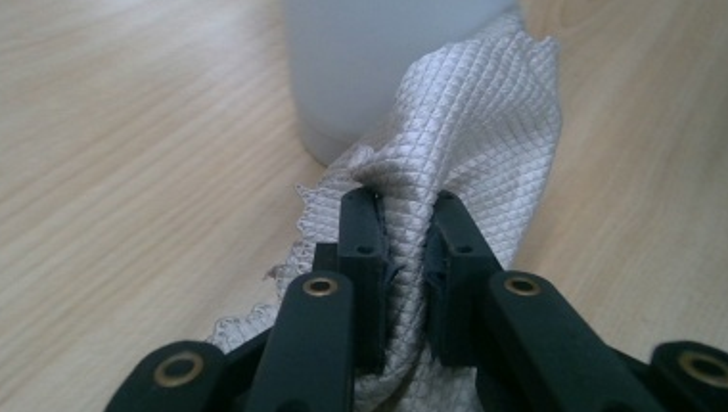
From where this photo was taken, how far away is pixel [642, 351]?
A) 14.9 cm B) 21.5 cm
A
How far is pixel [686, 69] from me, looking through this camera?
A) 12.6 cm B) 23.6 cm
B
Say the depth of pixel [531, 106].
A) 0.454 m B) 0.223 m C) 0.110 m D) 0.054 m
C
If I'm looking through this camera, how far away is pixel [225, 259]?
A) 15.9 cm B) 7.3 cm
A
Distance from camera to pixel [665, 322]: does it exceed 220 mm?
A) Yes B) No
B
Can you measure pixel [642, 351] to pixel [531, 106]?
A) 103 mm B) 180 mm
A
